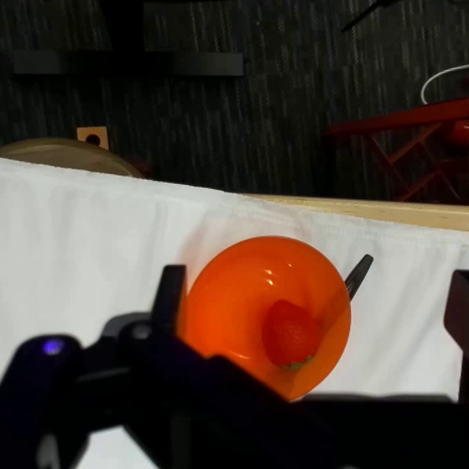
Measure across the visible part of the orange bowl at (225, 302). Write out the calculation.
Real size ≈ 11.7 cm
Edge pixels: (201, 271), (345, 347)
Size in pixels = √((345 - 201)² + (347 - 271)²) = 163 px
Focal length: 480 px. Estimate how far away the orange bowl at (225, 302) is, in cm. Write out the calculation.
Depth = focal length · real size / size in pixels = 480 · 11.7 / 163 = 34.5 cm
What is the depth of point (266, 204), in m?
0.372
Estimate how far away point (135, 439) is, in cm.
11.1
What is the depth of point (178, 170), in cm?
134.3
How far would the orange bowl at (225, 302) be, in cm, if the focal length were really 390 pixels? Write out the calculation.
Depth = focal length · real size / size in pixels = 390 · 11.7 / 163 = 28.0 cm
